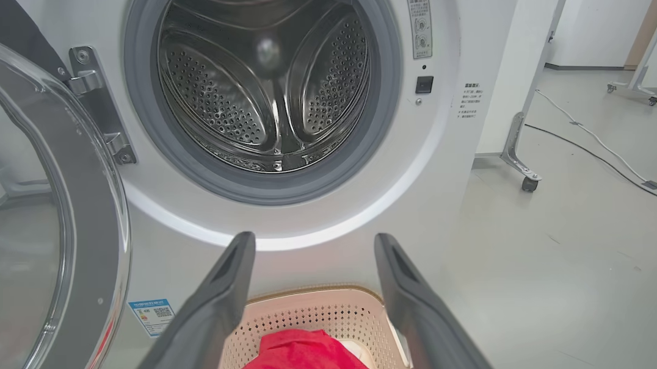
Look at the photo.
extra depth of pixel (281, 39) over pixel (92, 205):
427 millimetres
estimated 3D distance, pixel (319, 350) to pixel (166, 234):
295 millimetres
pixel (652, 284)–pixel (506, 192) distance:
464 millimetres
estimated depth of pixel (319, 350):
452 millimetres
